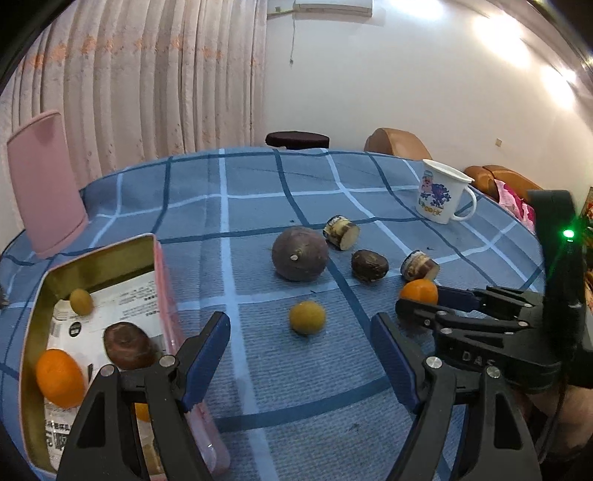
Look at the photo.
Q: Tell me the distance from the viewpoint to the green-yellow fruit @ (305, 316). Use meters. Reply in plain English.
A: The distance from the camera to the green-yellow fruit @ (305, 316) is 0.160 m.
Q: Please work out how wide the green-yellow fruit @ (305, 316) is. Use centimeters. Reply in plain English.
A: The physical width of the green-yellow fruit @ (305, 316) comes out to 2.7 cm.
